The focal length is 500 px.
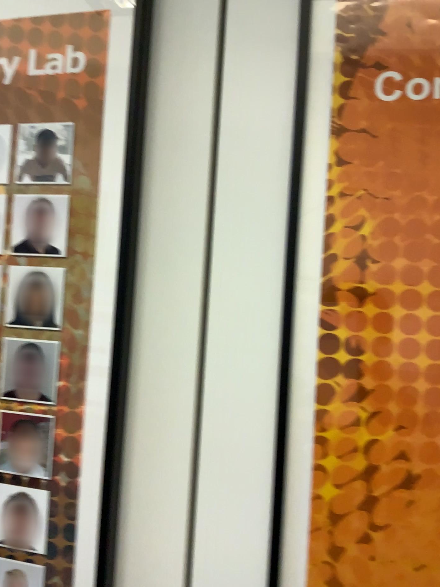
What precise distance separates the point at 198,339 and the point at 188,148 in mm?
228

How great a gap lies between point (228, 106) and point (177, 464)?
0.43 metres

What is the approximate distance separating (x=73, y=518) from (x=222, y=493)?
0.18 metres

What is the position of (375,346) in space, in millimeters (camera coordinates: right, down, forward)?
(161, 55, 522)

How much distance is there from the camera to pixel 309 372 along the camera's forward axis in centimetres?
54

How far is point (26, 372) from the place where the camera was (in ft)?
2.04

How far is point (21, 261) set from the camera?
64cm

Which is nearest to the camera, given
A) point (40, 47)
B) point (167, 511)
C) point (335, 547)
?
point (335, 547)

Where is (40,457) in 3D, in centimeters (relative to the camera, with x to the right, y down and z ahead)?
(-22, 20, 61)

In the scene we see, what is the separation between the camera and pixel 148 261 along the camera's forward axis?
2.00 ft

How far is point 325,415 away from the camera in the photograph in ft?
1.73

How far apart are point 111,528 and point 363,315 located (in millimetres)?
377

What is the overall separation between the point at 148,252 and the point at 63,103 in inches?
8.5

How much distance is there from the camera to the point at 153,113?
2.02 feet

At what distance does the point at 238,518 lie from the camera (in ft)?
1.86

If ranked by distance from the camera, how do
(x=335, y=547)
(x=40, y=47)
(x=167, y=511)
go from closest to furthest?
(x=335, y=547), (x=167, y=511), (x=40, y=47)

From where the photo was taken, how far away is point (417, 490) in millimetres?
504

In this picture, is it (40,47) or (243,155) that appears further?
(40,47)

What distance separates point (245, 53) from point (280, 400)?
40cm

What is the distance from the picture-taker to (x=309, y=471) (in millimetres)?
530

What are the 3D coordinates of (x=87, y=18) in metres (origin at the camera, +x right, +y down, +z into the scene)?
(-0.16, -0.34, 0.62)

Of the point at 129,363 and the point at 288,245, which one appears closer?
the point at 288,245

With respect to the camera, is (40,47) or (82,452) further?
(40,47)
